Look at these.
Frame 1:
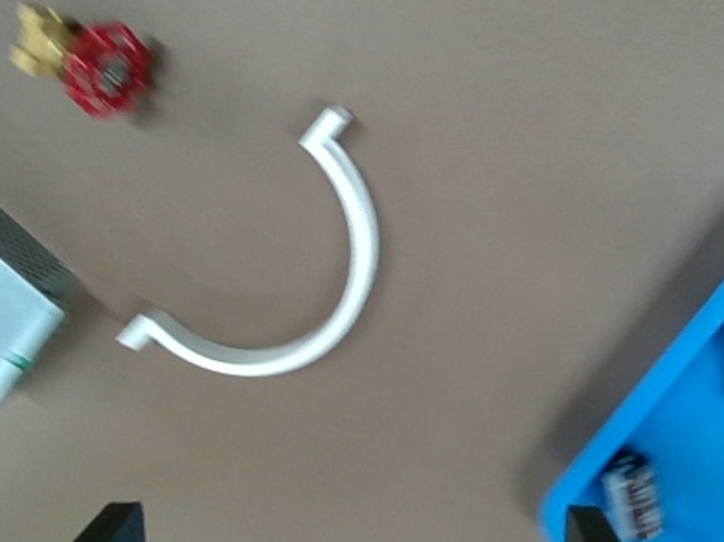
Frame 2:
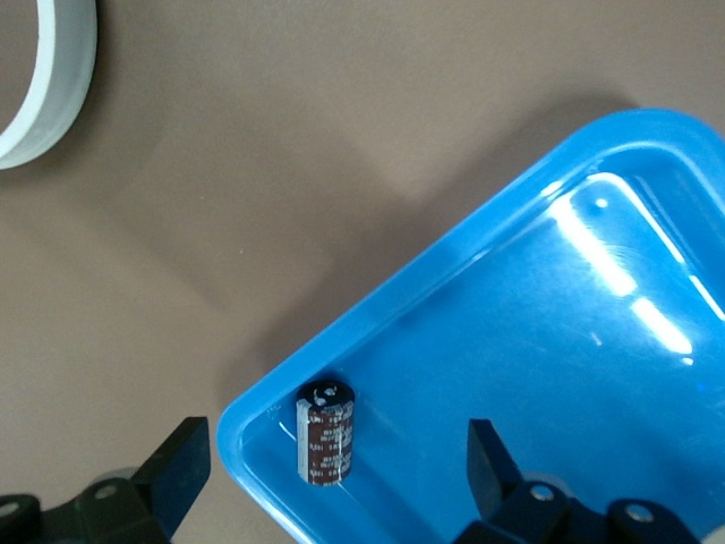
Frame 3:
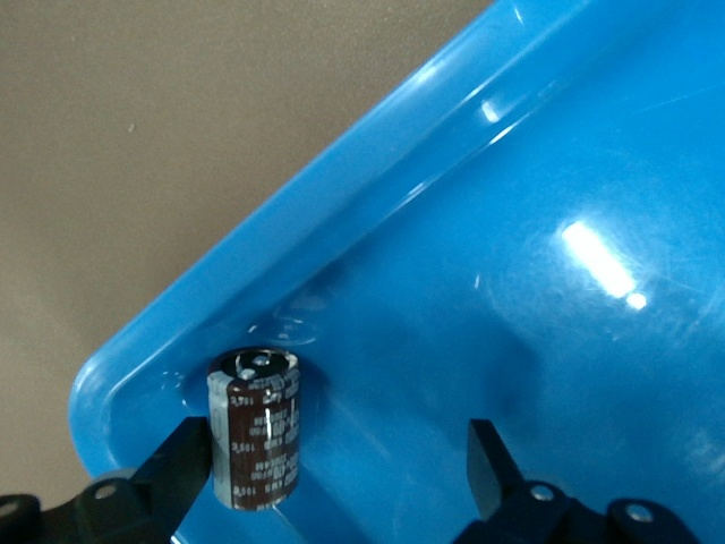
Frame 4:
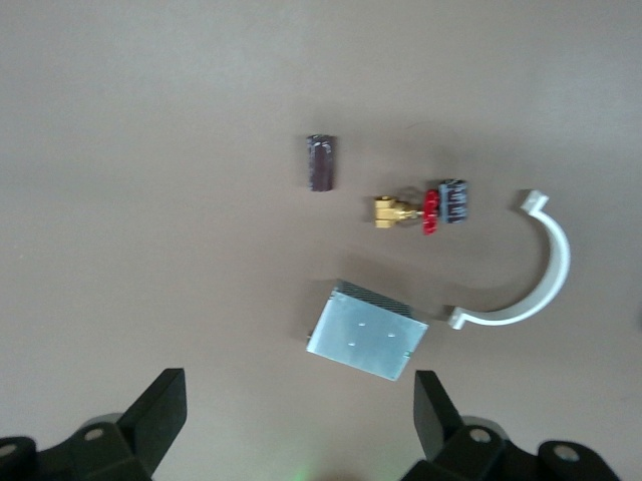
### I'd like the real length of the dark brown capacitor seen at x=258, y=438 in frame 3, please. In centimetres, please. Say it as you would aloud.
five centimetres

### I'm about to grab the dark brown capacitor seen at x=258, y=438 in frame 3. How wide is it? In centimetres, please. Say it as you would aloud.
three centimetres

